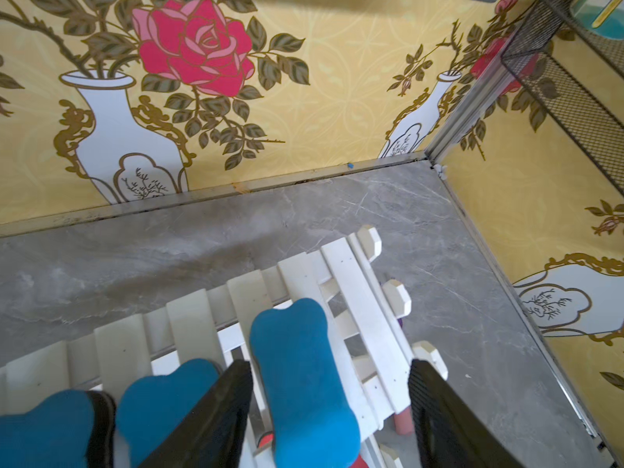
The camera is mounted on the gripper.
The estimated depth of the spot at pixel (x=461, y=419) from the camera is 65 mm.
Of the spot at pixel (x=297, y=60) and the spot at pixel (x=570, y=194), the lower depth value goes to the spot at pixel (x=297, y=60).
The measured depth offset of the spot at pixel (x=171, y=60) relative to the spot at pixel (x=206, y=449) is 237 mm.
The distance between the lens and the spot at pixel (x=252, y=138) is 452 mm.
